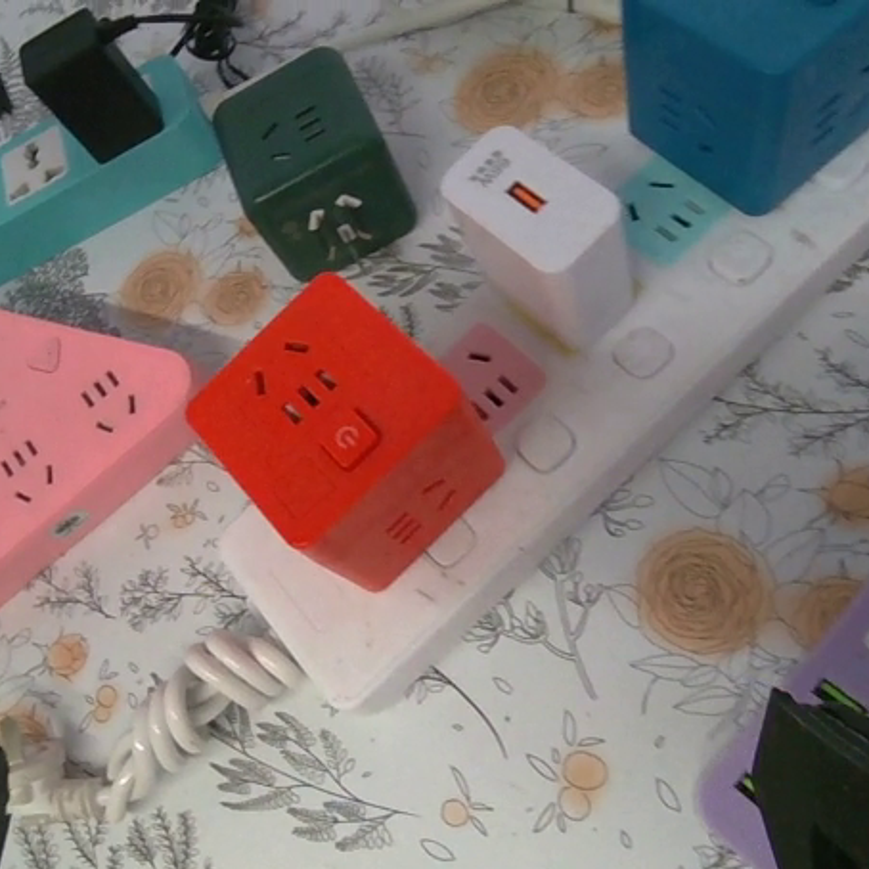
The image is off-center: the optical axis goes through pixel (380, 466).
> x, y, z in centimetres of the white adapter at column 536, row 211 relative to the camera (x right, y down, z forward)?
(4.3, -7.0, 22.5)
